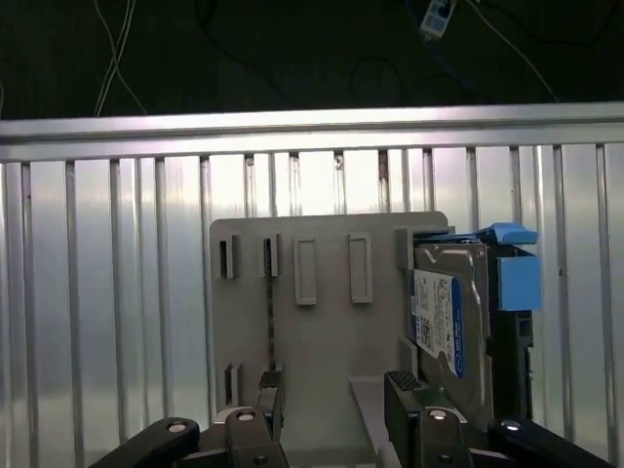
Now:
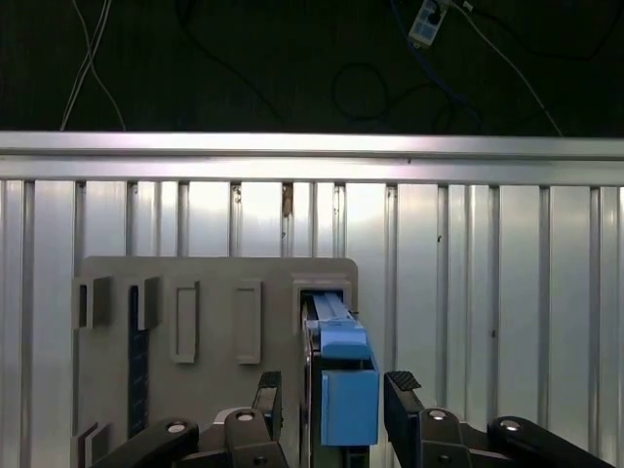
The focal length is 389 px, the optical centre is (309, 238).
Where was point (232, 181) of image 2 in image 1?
[335, 151]
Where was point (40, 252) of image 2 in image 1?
[172, 218]
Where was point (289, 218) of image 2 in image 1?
[382, 181]
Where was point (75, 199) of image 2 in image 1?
[199, 171]
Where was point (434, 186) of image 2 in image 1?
[506, 148]
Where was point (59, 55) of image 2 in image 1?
[86, 60]
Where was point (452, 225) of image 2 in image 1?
[523, 180]
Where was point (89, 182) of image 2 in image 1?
[212, 157]
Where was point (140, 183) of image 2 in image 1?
[256, 156]
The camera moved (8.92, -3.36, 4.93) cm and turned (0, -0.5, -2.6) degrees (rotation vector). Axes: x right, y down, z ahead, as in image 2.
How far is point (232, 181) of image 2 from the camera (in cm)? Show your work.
Same point in image 1: (335, 151)
Lens distortion: small
Without the rotation = (335, 151) rotated by (0, 0.5, 2.6) degrees = (342, 152)
Shift in x = 342 − 232 = 110 px
Pixels from centre = 342 − 309 = 33 px
Depth = (focal length × move right − pixels from centre × move ahead) ÷ shift = (389 × 8.92 − 33 × 4.93) ÷ 110 = (3469.88 − 162.69) ÷ 110 = 3307.19 ÷ 110 = 30.1 cm
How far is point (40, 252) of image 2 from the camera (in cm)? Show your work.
Same point in image 1: (172, 218)
Lens distortion: small
Without the rotation = (172, 218) rotated by (0, 0.5, 2.6) degrees = (177, 212)
Shift in x = 177 − 40 = 137 px
Pixels from centre = 177 − 309 = -132 px
Depth = (focal length × move right − pixels from centre × move ahead) ÷ shift = (389 × 8.92 − (-132) × 4.93) ÷ 137 = (3469.88 − (-650.76)) ÷ 137 = 4120.64 ÷ 137 = 30.1 cm
